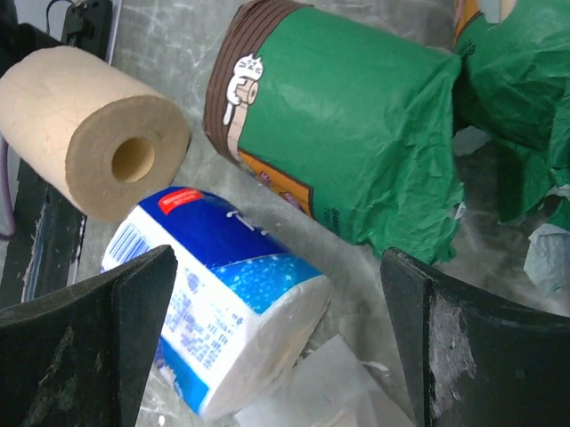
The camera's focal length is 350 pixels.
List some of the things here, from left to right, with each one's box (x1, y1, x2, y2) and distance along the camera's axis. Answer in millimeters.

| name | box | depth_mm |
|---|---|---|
| brown paper roll | [0, 46, 191, 222] | 253 |
| blue and white roll | [102, 187, 330, 419] | 172 |
| green wrapped roll | [203, 0, 463, 262] | 164 |
| green wrapped roll | [454, 0, 570, 222] | 153 |

